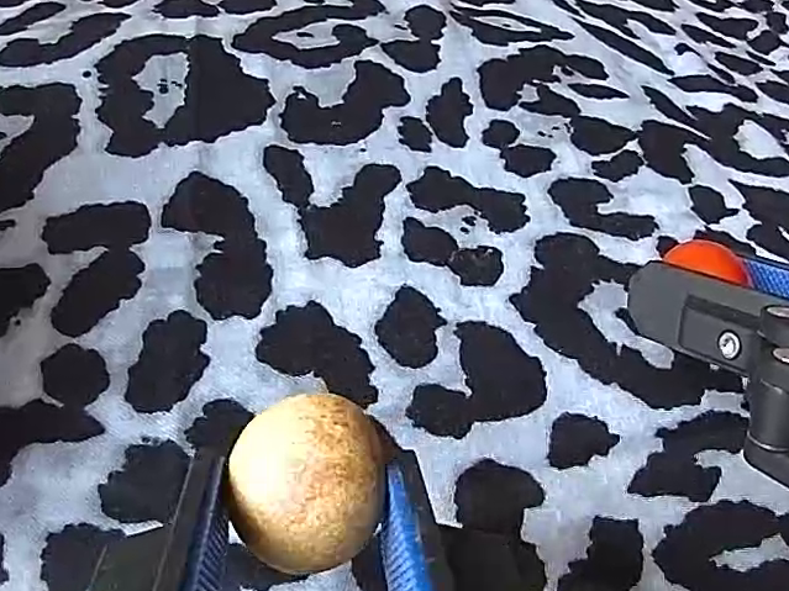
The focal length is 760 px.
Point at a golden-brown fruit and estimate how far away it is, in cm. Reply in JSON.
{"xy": [303, 476], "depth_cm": 11.1}
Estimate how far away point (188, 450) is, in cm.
18.1
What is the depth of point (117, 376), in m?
0.195
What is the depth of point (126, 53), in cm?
29.2
